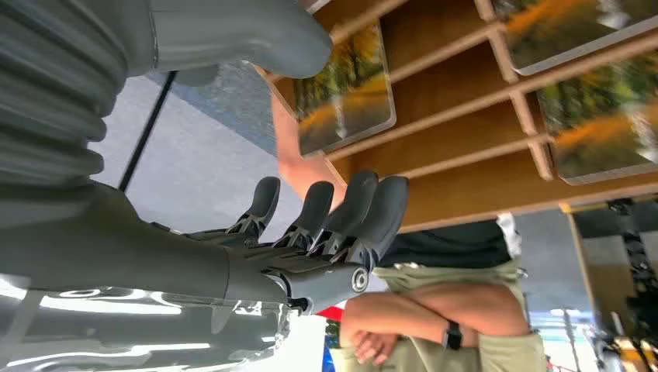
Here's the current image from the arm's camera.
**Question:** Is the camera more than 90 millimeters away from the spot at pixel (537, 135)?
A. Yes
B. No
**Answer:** A. Yes

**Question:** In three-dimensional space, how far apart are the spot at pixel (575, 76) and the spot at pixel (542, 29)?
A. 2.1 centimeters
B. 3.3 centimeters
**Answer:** B. 3.3 centimeters

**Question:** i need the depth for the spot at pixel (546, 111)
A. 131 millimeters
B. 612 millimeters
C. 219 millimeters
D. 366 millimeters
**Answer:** A. 131 millimeters

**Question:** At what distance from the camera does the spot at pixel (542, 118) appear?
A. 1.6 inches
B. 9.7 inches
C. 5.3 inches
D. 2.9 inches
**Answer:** C. 5.3 inches

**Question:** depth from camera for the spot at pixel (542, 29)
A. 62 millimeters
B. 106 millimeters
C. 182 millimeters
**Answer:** B. 106 millimeters

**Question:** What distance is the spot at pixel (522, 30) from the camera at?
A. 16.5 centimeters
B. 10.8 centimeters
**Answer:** B. 10.8 centimeters

